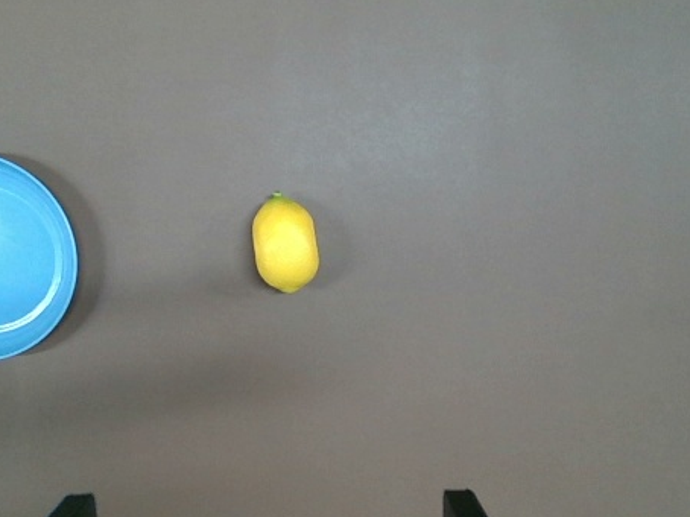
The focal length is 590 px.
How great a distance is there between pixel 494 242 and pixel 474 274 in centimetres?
3.7

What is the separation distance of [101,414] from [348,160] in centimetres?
35.4

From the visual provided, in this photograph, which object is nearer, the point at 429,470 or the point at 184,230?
the point at 184,230

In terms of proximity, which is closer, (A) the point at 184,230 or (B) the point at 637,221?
(A) the point at 184,230

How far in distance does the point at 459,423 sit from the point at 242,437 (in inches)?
8.83

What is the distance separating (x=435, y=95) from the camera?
572mm

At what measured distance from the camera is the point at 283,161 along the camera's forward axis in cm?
56.6

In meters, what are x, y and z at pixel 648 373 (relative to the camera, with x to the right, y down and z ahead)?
(0.314, 0.119, 0.620)

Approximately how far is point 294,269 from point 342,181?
0.108m

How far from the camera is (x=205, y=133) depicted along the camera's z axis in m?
0.556

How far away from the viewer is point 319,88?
56.2 centimetres

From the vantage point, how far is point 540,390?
61.2cm

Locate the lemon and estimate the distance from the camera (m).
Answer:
(284,244), 0.514 m

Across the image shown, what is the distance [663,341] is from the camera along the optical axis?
2.027ft

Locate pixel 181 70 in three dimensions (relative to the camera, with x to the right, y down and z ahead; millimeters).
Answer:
(-153, -175, 548)

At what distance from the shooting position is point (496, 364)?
1.984ft

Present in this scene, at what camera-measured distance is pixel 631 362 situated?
0.617m
